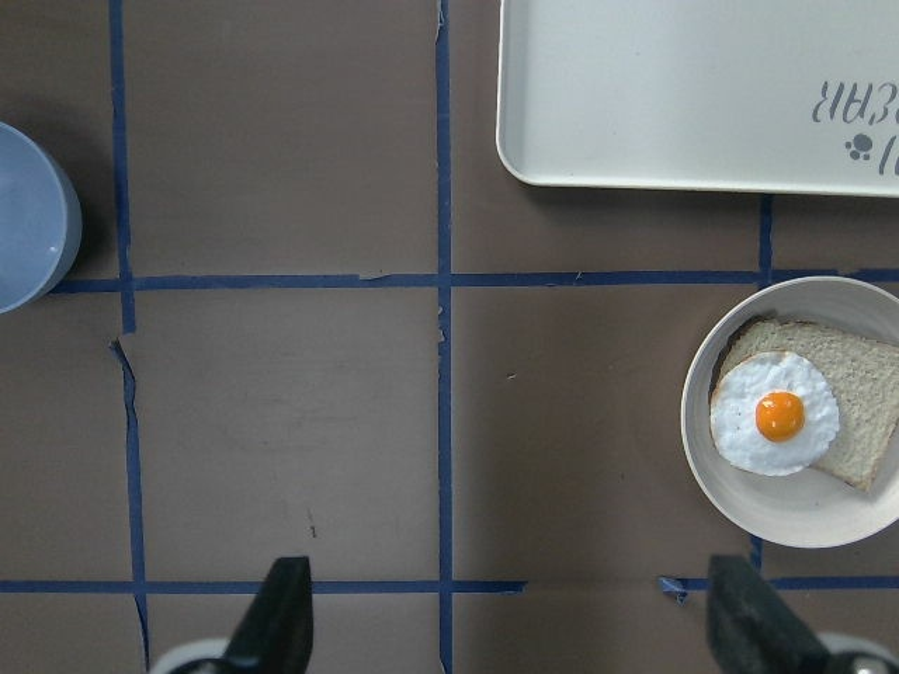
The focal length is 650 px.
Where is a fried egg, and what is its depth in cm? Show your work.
Position in the image: (776, 413)
Opposite edges: (715, 442), (828, 386)
Size in the image = √((828 - 715)² + (442 - 386)²) = 126 px
Real size ≈ 9.1 cm
Depth = focal length · real size / size in the image = 650 · 9.1 / 126 = 46.9 cm
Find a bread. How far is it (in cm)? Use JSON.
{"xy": [860, 365], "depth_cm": 47.8}
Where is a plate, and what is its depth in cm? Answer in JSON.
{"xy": [806, 509], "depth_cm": 49.9}
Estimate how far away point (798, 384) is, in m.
0.472
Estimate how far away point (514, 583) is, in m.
0.513
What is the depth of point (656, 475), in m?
0.505
